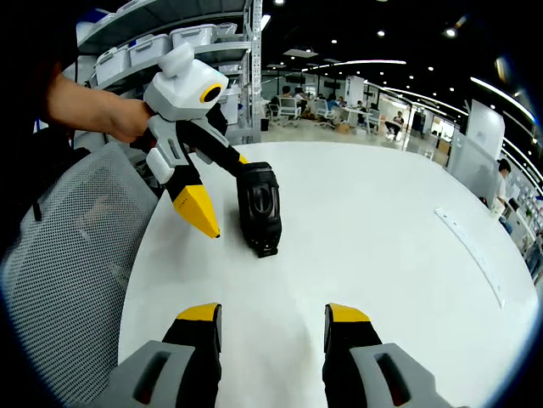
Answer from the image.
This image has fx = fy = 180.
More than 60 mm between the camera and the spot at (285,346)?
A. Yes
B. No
A
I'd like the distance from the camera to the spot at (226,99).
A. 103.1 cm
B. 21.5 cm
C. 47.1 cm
A
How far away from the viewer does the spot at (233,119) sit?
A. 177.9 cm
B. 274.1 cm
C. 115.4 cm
C
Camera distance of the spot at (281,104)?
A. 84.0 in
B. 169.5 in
B
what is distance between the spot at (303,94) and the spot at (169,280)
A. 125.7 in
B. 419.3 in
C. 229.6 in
C
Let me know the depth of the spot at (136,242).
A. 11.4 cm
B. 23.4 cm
B
